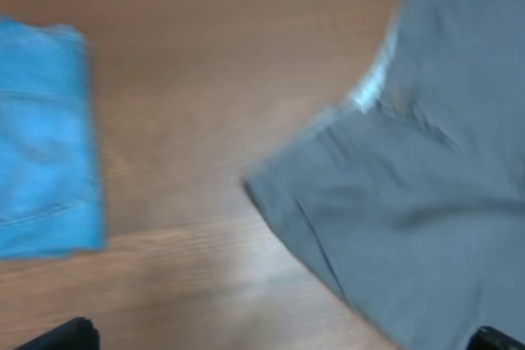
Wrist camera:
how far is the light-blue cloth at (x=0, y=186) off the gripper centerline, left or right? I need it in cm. Probably 27.3 centimetres to the left.
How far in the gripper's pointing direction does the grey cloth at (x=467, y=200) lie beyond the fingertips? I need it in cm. Around 35.1 centimetres forward.
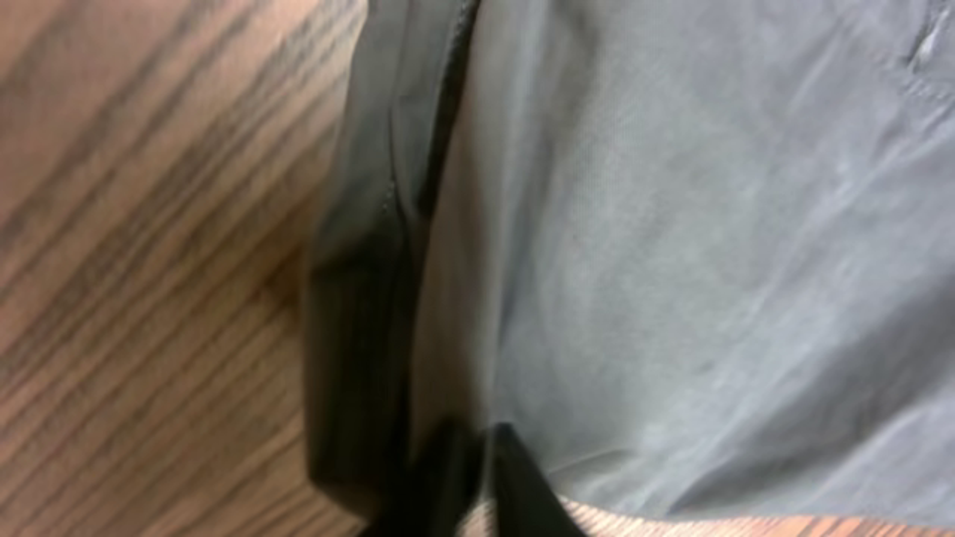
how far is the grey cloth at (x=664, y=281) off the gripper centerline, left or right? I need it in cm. Probably 5.7 centimetres to the right.
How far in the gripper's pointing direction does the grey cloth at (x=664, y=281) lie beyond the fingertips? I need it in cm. Around 5.9 centimetres forward.
